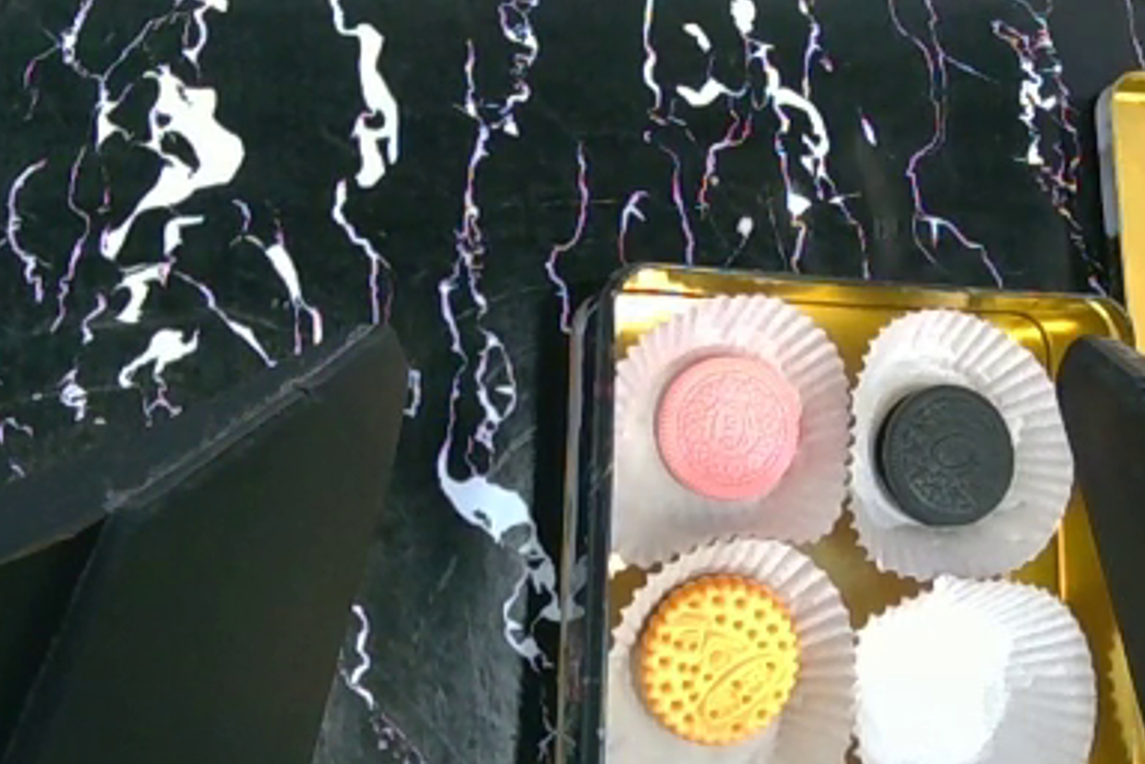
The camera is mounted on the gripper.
object width the orange cookie at [720, 664] (inches): 1.9
the pink cookie at [732, 410] grip opening (inches): 1.7
the black cookie at [943, 449] to the pink cookie at [732, 410] straight line (inches): 2.9
